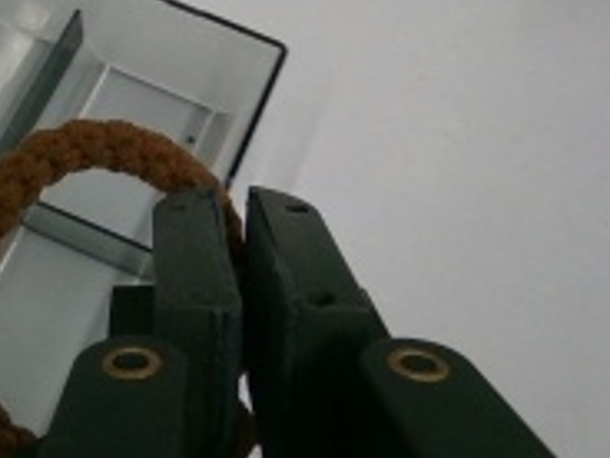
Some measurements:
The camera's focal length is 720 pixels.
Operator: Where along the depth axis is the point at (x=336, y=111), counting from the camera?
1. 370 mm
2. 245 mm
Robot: 2.
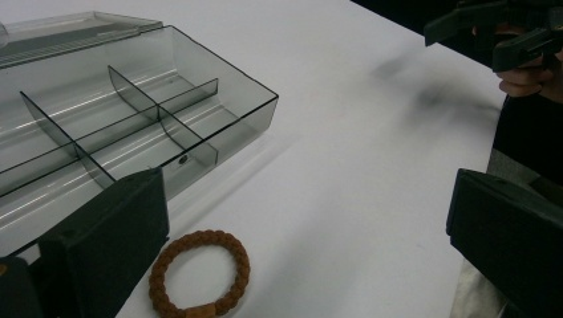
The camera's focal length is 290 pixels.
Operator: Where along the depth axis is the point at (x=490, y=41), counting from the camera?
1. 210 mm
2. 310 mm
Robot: 2.
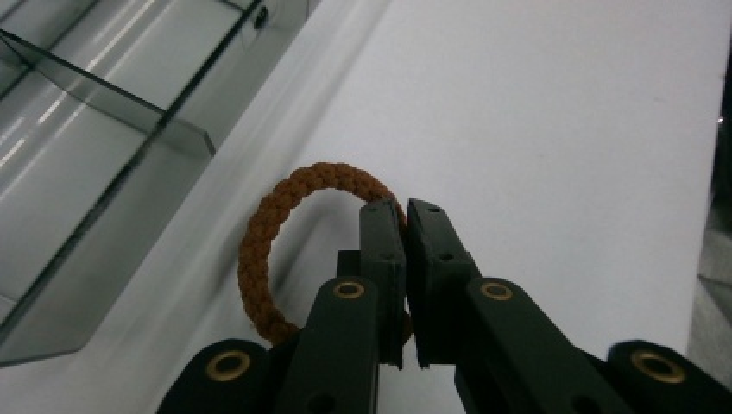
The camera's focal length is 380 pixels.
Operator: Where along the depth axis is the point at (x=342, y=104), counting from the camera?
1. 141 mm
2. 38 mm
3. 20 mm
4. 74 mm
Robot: 1.
